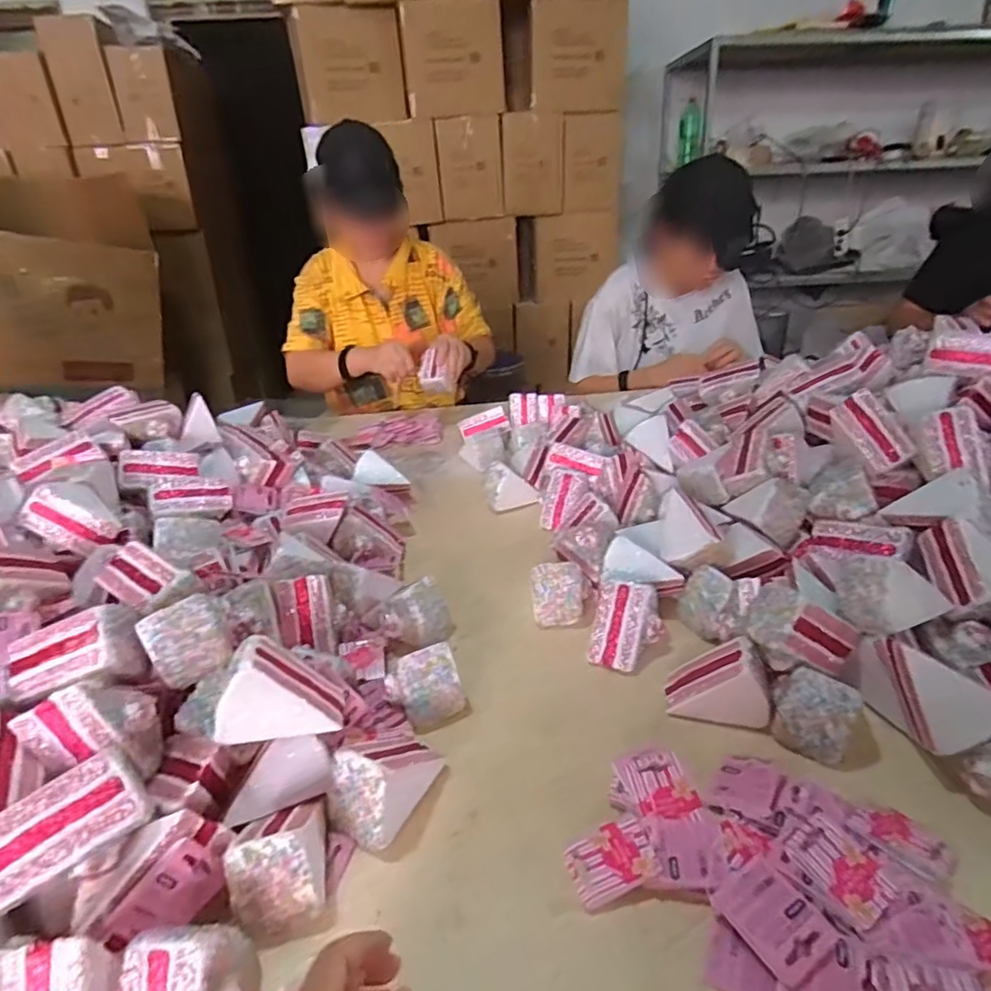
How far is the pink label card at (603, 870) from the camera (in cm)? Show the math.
Opposite edges: (573, 882), (651, 841)
True size ≈ 6.1 cm
Apparent size = sqrt((651 - 573)^2 + (882 - 841)^2) = 88 px
Focal length ≈ 610 px
Distance from the camera = focal length * true size / apparent size = 610 * 6.1 / 88 = 42.3 cm
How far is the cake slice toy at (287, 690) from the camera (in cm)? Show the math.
Opposite edges: (215, 707), (347, 707)
True size ≈ 9.7 cm
Apparent size = 347 - 215 = 132 px
Distance from the camera = focal length * true size / apparent size = 610 * 9.7 / 132 = 44.8 cm
